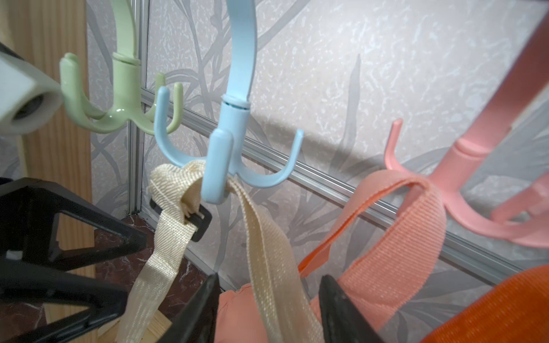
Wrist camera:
> Which appears later when sweeping across the photo from left to right, the bright orange webbing strap @ 496,316 or the salmon-pink webbing strap @ 382,280?
the bright orange webbing strap
> Should a planner that only sees the right half of the picture be able to grasp the salmon-pink webbing strap @ 382,280?
yes
> Would the black strap buckle @ 199,220 need a longer hook than the blue hook @ 235,110 to pull it in to the camera?
yes
> Splitting the photo into two halves along a vertical line through the gripper, is the bright orange webbing strap @ 496,316 found in the left or right part?
right
> To approach the black strap buckle @ 199,220 from its side facing toward the gripper, should you come in from the right or left, in the camera's view?
right
